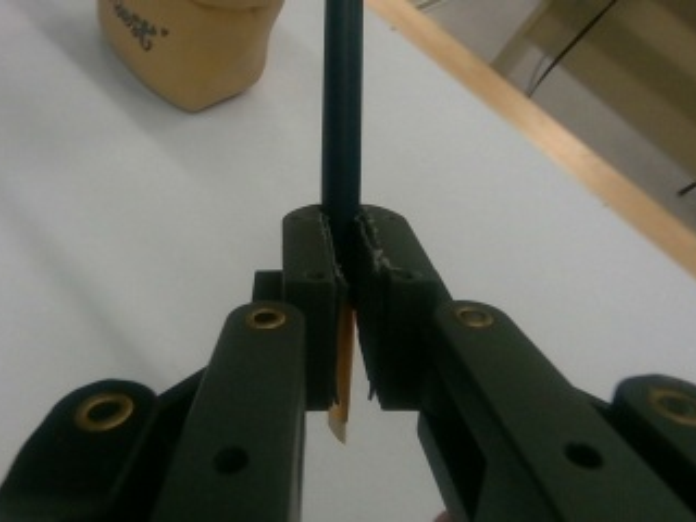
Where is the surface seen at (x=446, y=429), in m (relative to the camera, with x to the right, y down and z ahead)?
(0.015, 0.026, 0.074)

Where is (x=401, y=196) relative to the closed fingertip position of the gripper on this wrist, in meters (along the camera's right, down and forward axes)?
(0.030, -0.042, 0.152)

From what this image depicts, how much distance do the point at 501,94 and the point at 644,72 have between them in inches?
44.72

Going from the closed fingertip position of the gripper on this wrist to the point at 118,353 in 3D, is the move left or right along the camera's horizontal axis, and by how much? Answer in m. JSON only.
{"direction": "left", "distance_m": 0.079}

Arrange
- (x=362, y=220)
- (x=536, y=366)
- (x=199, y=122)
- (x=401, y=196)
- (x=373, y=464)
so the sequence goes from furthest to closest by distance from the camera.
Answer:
(x=401, y=196)
(x=199, y=122)
(x=373, y=464)
(x=362, y=220)
(x=536, y=366)

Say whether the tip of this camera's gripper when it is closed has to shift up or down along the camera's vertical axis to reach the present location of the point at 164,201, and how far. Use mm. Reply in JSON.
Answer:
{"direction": "up", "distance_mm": 32}

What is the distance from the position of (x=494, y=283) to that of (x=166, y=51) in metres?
0.198

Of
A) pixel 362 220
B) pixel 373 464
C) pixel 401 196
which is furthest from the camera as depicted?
pixel 401 196

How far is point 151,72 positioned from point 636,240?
327mm

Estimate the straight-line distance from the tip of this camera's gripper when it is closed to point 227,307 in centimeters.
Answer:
8.8

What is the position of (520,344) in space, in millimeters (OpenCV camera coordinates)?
(25, 12, 70)

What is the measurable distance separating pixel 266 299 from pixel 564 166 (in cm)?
37.3

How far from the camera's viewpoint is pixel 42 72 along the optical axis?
0.670 feet

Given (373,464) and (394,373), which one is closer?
(394,373)

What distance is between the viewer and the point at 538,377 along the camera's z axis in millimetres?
64

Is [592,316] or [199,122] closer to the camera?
[199,122]

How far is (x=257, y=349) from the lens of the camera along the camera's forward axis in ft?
0.217

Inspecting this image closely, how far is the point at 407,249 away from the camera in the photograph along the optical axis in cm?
9.1

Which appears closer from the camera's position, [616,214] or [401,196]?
[401,196]

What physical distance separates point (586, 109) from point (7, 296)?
2.402 m

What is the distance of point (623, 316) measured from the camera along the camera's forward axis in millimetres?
291

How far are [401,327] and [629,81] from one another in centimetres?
152.3

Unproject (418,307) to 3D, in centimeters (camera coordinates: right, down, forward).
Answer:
(1.2, 0.8, 8.1)

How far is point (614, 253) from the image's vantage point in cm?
32.4

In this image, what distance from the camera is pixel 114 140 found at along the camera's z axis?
0.202m

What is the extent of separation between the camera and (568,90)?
2186mm

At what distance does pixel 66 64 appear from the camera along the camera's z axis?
212 mm
